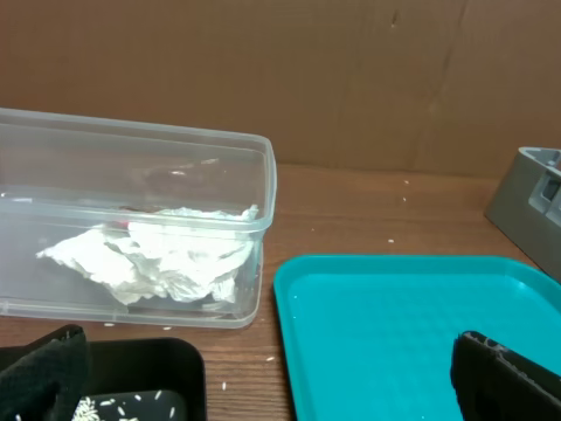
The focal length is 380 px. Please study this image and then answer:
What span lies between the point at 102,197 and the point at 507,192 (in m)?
0.528

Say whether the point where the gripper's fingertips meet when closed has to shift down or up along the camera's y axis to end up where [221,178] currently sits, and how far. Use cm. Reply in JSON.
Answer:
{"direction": "up", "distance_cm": 7.0}

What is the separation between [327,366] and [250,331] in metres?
0.068

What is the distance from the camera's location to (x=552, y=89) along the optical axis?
61.7 centimetres

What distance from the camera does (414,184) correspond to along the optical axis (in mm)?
626

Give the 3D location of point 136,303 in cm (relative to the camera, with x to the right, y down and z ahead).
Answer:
(-11.7, 7.6, 30.5)

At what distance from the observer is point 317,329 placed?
0.322 meters

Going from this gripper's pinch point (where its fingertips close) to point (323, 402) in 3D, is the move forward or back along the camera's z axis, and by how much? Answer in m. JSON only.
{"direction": "forward", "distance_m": 0.169}

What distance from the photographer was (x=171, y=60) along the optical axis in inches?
20.91

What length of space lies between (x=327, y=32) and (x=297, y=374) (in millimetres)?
456

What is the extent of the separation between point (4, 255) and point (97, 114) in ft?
1.143

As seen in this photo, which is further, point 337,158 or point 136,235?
point 337,158

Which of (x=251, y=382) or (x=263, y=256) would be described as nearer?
(x=251, y=382)

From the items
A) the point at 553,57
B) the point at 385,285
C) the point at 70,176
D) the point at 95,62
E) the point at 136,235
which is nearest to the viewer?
the point at 136,235

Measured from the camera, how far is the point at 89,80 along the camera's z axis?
53.5cm

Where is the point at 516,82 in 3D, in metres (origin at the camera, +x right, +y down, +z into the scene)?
(0.372, -0.202, 0.604)

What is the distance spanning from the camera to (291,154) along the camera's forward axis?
62.6cm

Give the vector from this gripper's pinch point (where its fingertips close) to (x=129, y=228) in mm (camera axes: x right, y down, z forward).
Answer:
(-100, -22, 161)

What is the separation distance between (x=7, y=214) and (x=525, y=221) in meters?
0.552

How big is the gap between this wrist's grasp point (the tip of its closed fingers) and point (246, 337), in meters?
0.225

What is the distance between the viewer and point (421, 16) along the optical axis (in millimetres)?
538

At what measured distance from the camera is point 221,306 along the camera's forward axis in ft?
1.034

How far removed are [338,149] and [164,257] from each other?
0.416 metres

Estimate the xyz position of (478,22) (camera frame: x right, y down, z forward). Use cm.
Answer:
(28.6, -27.1, 55.1)

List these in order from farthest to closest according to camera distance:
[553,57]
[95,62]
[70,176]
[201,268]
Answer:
[553,57] → [95,62] → [70,176] → [201,268]

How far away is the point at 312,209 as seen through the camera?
0.508 m

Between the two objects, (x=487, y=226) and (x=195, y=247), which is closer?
(x=195, y=247)
